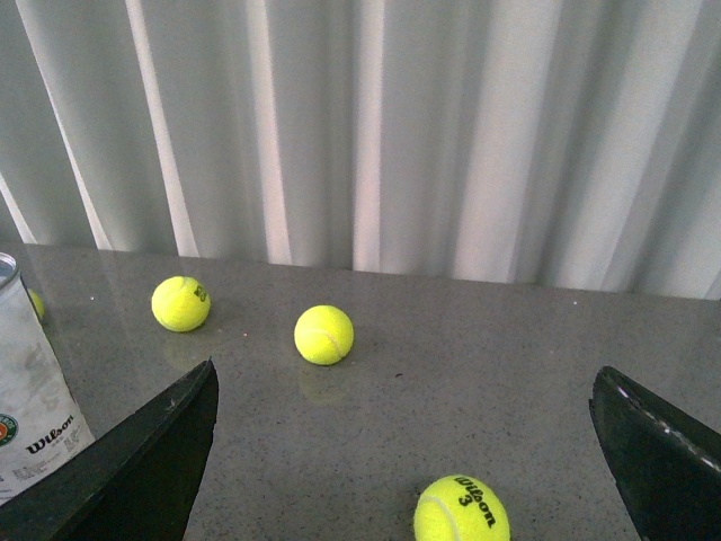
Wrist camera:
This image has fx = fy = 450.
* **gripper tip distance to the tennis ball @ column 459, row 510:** 25.0 cm.
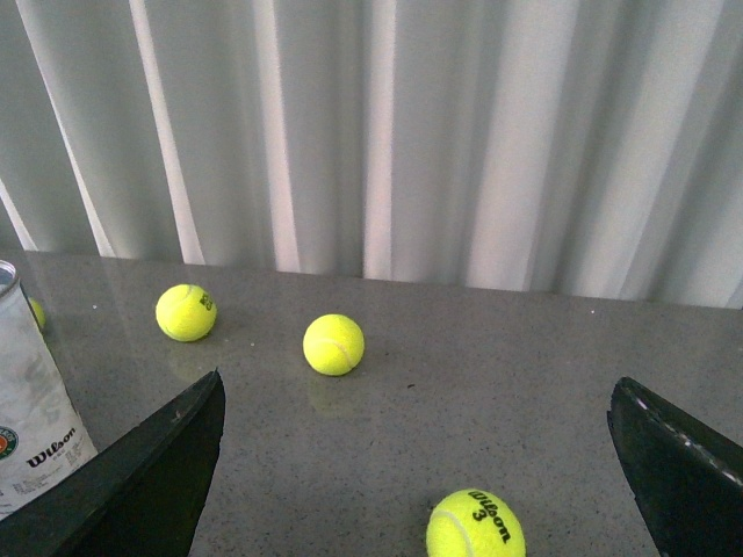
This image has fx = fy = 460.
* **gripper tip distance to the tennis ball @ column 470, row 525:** 25.0 cm.
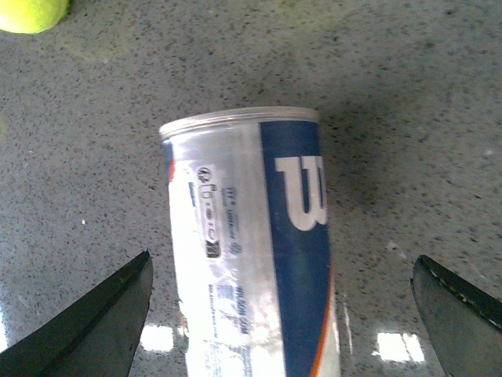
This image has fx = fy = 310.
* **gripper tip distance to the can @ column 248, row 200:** 2.6 cm.
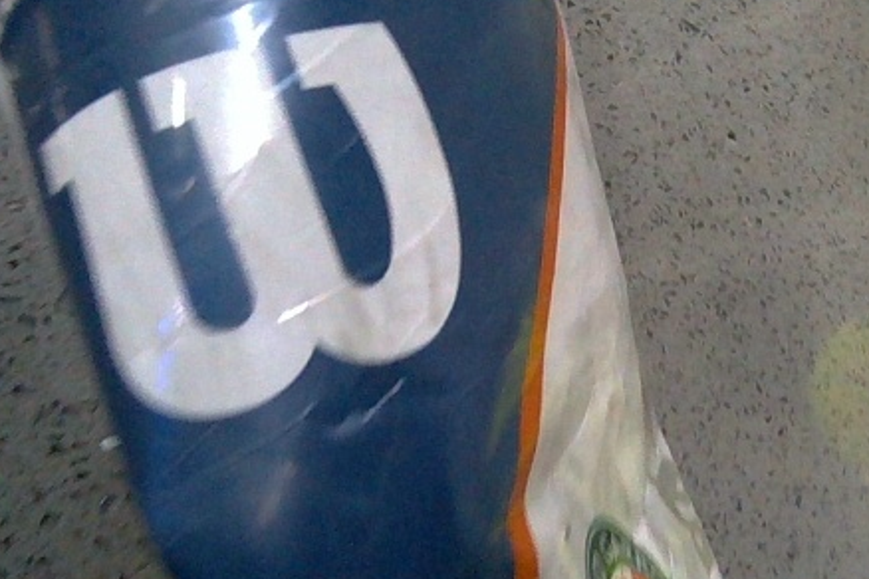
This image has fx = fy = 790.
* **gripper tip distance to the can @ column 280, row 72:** 6.3 cm.
